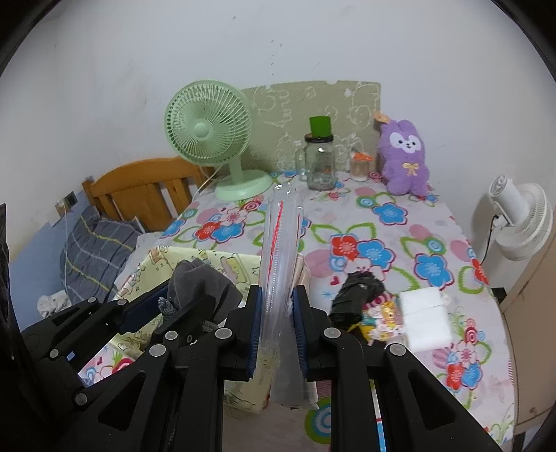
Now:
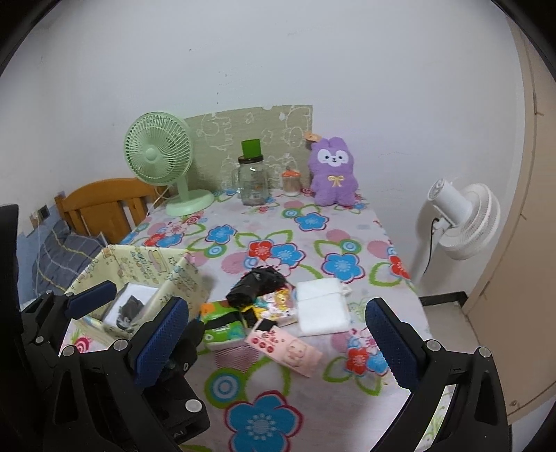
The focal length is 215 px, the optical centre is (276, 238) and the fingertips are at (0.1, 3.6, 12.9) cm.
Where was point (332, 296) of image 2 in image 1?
[435, 308]
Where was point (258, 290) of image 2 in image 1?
[364, 305]
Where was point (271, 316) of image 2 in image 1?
[382, 336]
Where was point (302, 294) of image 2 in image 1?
[407, 307]
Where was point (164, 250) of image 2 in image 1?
[244, 256]
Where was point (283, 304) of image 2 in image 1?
[391, 320]
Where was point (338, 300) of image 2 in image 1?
[441, 313]
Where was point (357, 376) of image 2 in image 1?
[454, 392]
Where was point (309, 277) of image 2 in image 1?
[405, 283]
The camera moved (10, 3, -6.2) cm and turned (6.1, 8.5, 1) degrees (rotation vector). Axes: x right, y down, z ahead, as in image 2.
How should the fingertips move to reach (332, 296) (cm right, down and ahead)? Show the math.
In image 1: (435, 308)
Lens distortion: too large to triangulate
Depth ≈ 29.1 cm
Right of the camera ≈ 8.0 cm
Down from the camera ≈ 8.2 cm
From the fingertips = (right, down, depth) − fingertips = (8.0, 8.2, 29.1) − (0.1, 3.6, 12.9) = (7.9, 4.6, 16.2) cm
If I closed now, would that point be between the fingertips? no
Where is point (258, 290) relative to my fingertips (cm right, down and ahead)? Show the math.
In image 1: (364, 305)
Lens distortion: too large to triangulate
Depth ≈ 30.2 cm
Right of the camera ≈ -2.6 cm
Down from the camera ≈ 7.5 cm
From the fingertips = (right, down, depth) − fingertips = (-2.6, 7.5, 30.2) − (0.1, 3.6, 12.9) = (-2.7, 3.9, 17.3) cm
If I closed now, would that point be between the fingertips? no
